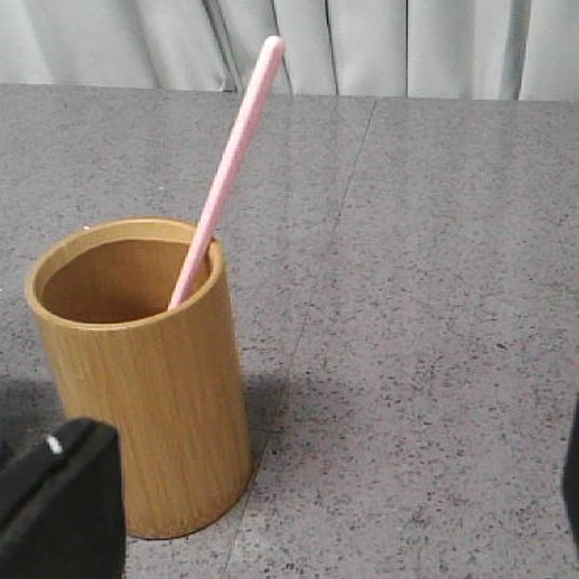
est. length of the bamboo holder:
15 centimeters
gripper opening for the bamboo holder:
8 centimeters
